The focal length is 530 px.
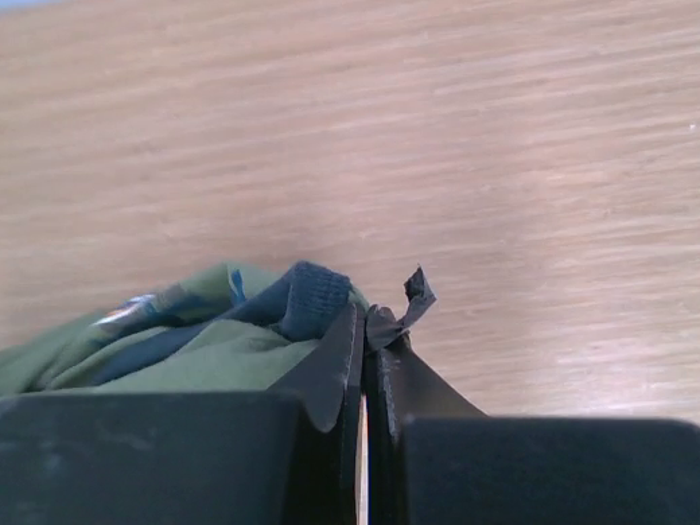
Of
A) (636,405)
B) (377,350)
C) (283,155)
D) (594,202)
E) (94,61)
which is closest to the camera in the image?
(377,350)

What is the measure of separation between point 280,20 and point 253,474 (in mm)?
469

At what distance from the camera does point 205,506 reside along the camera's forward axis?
0.03m

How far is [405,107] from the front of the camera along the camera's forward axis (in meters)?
0.41

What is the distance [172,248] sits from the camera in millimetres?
425

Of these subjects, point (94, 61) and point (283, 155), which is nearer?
point (283, 155)

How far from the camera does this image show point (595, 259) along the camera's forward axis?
36.3cm

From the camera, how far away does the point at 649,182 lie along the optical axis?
0.36 meters

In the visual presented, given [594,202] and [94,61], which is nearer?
[594,202]

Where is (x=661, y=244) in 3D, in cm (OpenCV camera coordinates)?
(21.8, -1.3, 35.6)

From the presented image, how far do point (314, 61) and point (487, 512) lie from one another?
0.44m

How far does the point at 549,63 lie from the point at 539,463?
1.392 ft

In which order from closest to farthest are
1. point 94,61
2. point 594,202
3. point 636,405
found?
1. point 636,405
2. point 594,202
3. point 94,61

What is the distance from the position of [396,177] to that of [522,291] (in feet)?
0.41

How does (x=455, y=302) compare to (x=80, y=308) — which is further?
(x=80, y=308)

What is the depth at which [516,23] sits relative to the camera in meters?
0.41

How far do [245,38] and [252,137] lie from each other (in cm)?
9.2

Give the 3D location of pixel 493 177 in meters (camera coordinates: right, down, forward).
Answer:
(0.107, -0.064, 0.387)

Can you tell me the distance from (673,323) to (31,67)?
0.57 meters

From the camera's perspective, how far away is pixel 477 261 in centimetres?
37.8

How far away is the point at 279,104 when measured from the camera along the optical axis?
0.43 meters

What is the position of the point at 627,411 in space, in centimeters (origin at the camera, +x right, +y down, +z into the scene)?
(18.6, 10.0, 34.2)

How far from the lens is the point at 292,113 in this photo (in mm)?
426
